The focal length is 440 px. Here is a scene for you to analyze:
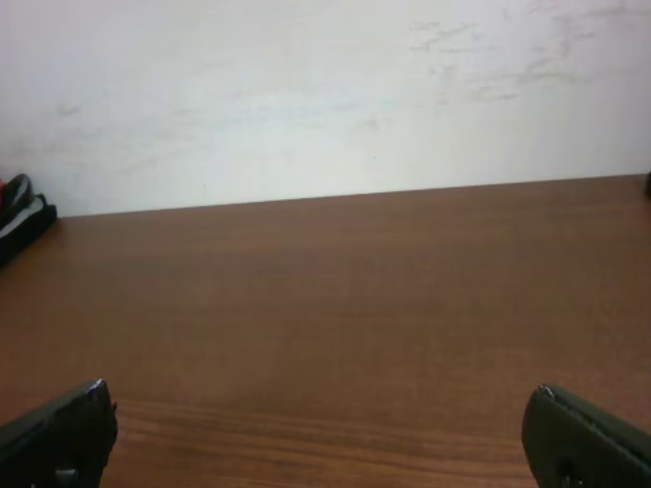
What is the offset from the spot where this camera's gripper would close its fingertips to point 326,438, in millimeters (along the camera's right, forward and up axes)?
(2, 196, -94)

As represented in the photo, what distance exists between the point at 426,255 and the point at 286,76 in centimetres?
29.8

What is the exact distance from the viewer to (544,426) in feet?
0.29

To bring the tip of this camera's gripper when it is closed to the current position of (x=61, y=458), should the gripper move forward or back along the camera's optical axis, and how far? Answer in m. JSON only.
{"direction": "back", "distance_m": 0.019}

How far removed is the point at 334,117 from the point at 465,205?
206mm

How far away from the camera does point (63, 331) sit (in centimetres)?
45.1

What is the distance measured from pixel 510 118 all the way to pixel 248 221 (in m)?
0.37

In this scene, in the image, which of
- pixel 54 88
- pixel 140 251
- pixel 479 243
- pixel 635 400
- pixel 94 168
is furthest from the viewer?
pixel 94 168

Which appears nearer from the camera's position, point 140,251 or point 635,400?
point 635,400

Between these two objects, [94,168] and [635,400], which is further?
[94,168]

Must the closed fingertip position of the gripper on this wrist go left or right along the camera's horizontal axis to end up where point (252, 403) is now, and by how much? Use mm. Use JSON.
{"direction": "left", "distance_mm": 52}

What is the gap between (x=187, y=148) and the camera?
2.134 ft

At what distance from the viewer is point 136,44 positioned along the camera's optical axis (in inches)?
23.03

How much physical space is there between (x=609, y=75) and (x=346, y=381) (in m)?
0.46

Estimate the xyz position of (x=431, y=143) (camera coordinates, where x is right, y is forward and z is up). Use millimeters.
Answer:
(140, 580, 133)

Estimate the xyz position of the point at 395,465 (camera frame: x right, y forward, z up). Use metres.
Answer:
(0.042, 0.267, -0.135)

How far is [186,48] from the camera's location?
1.887ft

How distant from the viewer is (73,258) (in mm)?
602

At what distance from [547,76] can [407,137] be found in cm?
17.5

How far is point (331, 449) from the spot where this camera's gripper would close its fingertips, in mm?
213

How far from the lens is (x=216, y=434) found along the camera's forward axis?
0.31 metres

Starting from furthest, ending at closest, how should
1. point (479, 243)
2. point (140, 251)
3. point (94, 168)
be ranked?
point (94, 168) > point (140, 251) > point (479, 243)

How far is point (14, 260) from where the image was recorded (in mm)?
631

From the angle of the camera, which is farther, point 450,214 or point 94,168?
point 94,168

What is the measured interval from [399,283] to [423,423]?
16.1 centimetres

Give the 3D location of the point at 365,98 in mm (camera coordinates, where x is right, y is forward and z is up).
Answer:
(51, 567, 188)

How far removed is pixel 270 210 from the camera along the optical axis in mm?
637
